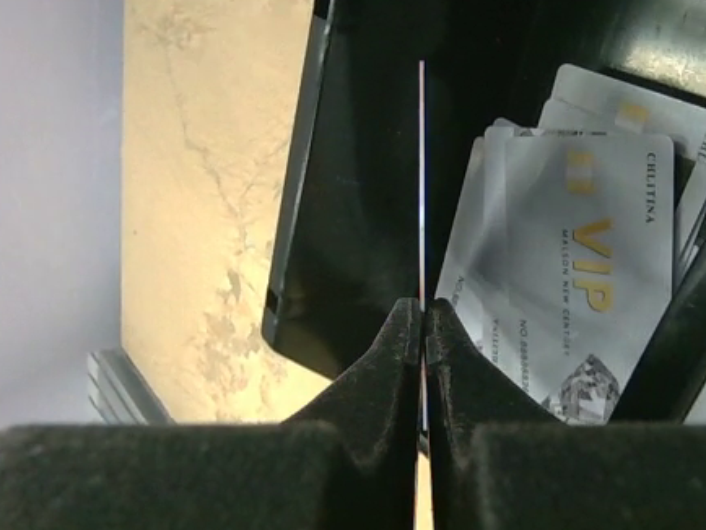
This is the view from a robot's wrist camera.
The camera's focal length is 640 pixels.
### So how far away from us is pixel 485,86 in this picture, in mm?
190 mm from the camera.

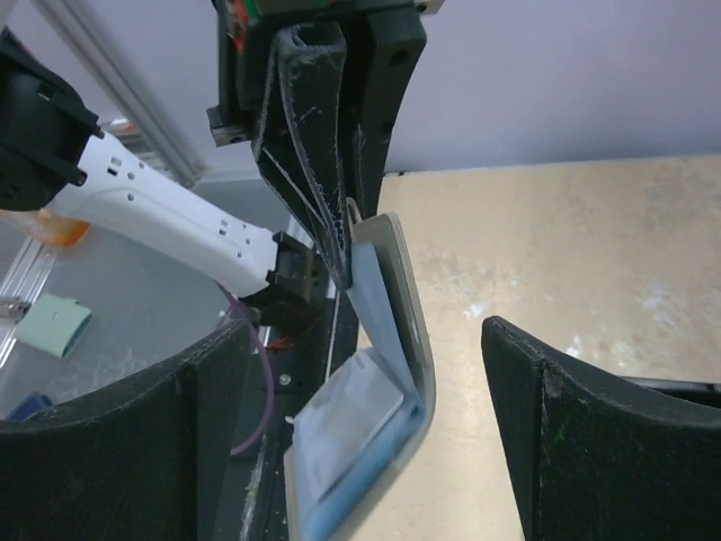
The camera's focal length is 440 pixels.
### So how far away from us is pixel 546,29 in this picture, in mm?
511 mm from the camera.

